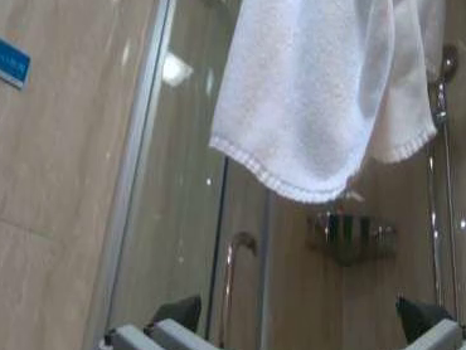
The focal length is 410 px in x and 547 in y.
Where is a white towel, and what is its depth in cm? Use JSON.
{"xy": [338, 40], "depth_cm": 55.6}
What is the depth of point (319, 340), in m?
1.334
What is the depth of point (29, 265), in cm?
77.7
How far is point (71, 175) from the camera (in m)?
0.870
